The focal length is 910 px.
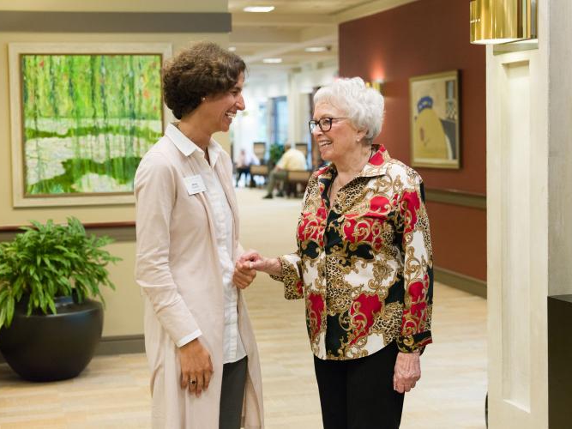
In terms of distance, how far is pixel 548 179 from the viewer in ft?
12.3

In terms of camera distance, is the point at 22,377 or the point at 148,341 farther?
the point at 22,377

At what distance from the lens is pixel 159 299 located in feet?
7.73

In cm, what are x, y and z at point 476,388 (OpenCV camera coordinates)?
(118, 108, 564)

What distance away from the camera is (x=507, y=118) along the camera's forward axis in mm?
4084

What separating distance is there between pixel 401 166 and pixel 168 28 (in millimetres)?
4333

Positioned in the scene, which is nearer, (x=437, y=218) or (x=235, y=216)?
(x=235, y=216)

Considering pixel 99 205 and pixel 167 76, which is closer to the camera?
pixel 167 76

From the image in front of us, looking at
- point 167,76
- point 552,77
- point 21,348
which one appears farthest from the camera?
point 21,348

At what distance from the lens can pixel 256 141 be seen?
3075 cm

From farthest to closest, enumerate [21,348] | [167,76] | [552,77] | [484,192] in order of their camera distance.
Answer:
1. [484,192]
2. [21,348]
3. [552,77]
4. [167,76]

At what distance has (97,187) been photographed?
662cm

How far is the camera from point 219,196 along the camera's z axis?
2.53m

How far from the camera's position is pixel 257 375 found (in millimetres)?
2662

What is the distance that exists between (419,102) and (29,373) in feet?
19.6

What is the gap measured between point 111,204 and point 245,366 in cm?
421

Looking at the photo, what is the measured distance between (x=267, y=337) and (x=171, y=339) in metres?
4.82

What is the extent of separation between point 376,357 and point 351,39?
10590 millimetres

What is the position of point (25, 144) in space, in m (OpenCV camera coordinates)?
(-1.86, -0.50, 6.48)

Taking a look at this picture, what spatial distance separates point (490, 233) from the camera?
4.17m

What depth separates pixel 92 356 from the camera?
605 centimetres

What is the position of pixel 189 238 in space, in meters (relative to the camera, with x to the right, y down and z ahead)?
(-0.25, 0.06, 2.41)

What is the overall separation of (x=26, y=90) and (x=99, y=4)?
0.81m
